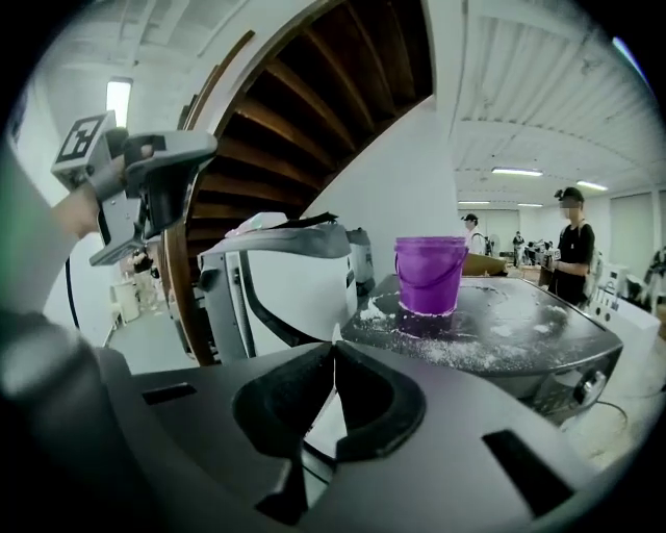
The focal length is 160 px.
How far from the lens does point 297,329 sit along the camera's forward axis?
49.0cm

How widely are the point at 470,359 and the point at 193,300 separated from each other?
1570 mm

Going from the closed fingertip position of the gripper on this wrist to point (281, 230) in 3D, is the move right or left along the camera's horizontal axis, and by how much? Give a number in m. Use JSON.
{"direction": "left", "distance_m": 0.180}

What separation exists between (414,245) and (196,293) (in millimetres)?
1782

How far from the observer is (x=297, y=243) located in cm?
47.3

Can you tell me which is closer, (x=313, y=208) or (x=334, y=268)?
(x=334, y=268)

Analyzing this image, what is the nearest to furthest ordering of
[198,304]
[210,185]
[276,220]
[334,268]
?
[334,268], [276,220], [210,185], [198,304]

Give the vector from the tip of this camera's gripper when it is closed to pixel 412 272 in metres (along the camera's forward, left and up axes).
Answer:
(0.208, -0.170, 0.037)

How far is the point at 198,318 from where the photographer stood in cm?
100.1

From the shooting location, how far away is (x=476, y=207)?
4.462 metres

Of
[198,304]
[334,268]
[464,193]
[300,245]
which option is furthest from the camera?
[464,193]

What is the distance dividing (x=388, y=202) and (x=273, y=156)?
3.849 feet

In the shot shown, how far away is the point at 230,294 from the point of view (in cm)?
51.7

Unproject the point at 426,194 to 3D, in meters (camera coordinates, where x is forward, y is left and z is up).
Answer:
(1.383, -0.909, 0.716)

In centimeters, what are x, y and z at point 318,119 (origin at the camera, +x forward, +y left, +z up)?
(91.4, 12.9, 108.4)

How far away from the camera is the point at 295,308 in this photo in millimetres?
489

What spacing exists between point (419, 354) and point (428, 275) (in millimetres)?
157

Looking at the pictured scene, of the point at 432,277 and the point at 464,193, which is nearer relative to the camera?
the point at 432,277

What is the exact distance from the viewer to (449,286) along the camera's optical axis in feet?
0.921

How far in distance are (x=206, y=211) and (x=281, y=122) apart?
90.4 cm

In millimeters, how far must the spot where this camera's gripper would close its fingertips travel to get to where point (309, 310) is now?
412

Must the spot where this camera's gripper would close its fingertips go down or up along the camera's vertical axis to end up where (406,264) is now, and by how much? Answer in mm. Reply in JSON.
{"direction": "up", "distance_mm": 53}

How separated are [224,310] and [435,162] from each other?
6.632ft

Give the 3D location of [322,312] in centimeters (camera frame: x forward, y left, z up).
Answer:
(51.5, 4.8, -16.2)

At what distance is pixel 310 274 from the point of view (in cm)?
49.0

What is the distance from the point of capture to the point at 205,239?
1.238 m
